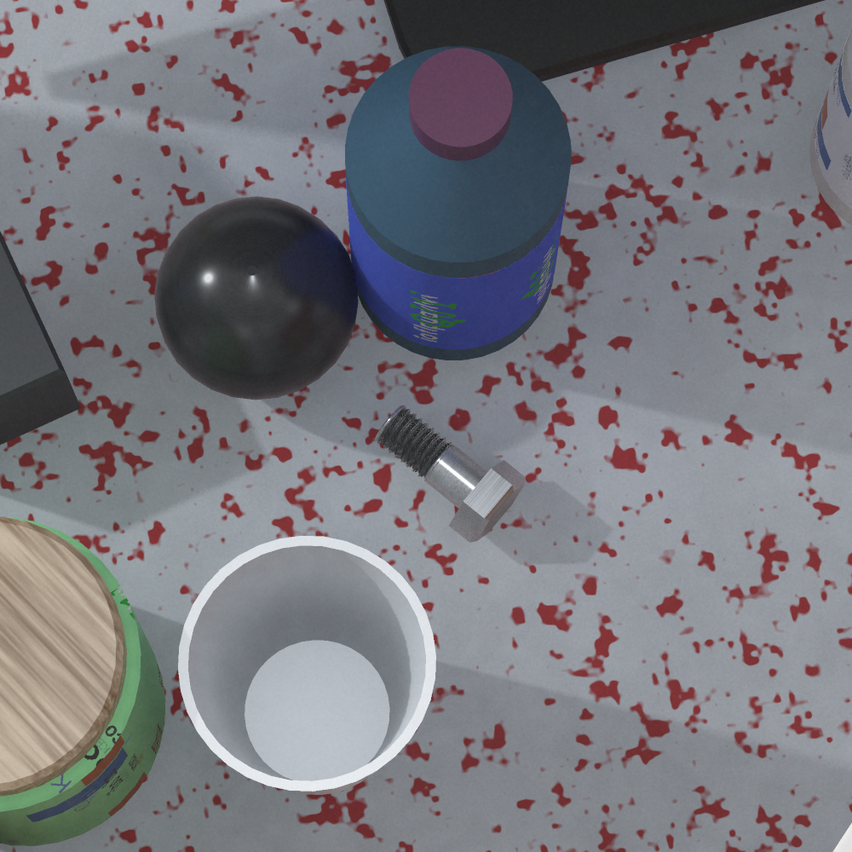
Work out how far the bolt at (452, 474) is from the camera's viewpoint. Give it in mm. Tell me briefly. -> About 1061 millimeters.
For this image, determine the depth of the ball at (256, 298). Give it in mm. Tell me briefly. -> That's 1027 millimeters.
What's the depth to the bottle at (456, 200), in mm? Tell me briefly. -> Its depth is about 957 millimeters.
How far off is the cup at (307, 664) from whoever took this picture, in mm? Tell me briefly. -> About 1063 millimeters from the camera.
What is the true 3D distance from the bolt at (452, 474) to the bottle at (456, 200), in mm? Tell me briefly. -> It comes to 133 millimeters.
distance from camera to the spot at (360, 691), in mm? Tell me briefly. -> 1061 millimeters from the camera.
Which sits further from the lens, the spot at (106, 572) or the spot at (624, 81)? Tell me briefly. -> the spot at (624, 81)
